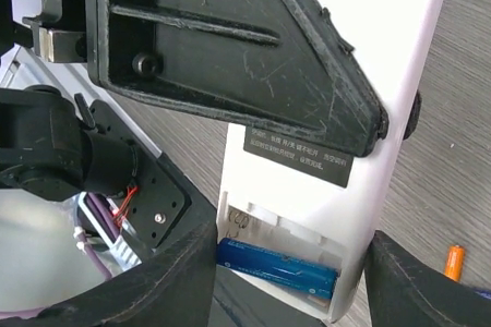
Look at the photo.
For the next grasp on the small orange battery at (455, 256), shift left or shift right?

right

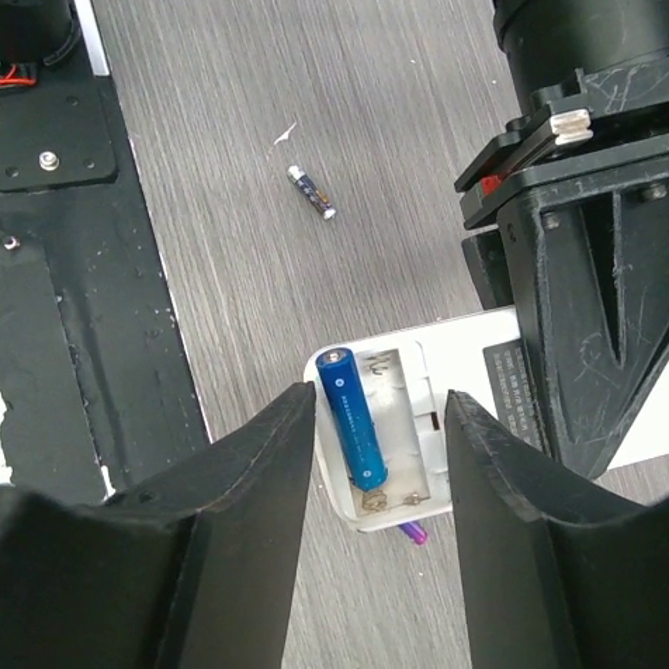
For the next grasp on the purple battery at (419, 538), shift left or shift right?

right

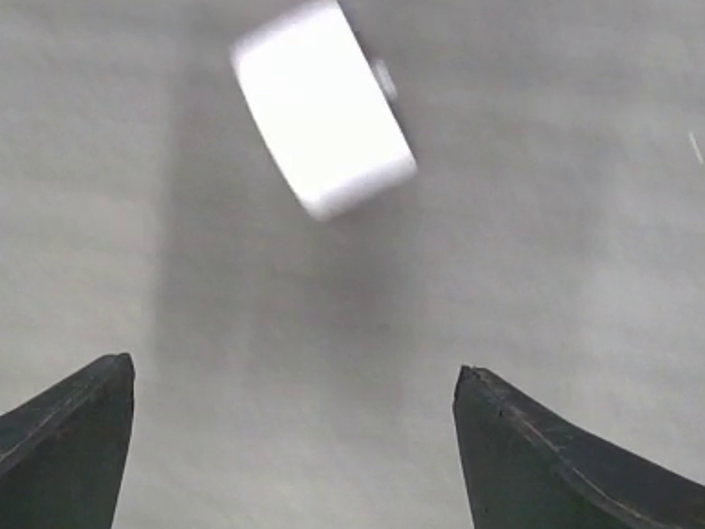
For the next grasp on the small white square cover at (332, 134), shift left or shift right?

right

